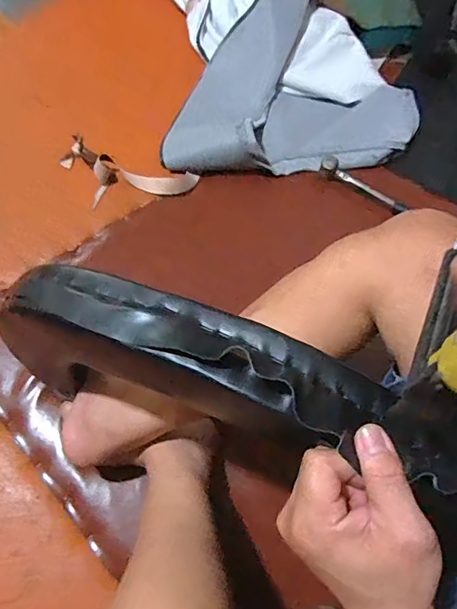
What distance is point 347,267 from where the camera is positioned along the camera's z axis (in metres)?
0.517

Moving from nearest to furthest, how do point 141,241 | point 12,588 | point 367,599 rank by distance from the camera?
point 367,599
point 12,588
point 141,241

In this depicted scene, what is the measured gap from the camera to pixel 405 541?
10.10 inches

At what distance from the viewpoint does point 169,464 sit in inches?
21.19

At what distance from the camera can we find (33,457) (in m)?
0.621

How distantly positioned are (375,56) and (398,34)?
0.049m

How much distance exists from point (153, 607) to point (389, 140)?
0.817 m

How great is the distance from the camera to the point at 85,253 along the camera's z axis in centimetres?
77.7

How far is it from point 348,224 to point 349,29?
1.193 feet

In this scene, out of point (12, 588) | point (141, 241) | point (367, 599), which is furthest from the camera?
point (141, 241)

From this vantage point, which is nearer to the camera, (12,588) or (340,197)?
(12,588)

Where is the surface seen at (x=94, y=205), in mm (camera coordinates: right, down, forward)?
(-230, -158, 795)

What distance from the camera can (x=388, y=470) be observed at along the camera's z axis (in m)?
0.275

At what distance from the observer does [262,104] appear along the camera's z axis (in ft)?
2.987

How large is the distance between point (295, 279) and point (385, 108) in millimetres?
521

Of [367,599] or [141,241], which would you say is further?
[141,241]

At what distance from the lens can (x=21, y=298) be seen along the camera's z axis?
0.377 metres

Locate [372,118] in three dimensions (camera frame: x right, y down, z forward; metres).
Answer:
(0.242, -0.310, 0.914)

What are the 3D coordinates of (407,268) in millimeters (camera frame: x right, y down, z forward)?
(173, -29, 499)

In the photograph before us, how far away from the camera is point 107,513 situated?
0.610 metres

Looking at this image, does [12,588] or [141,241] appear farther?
[141,241]

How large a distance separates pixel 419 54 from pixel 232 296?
1.927 ft

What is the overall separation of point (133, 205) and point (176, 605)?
635mm
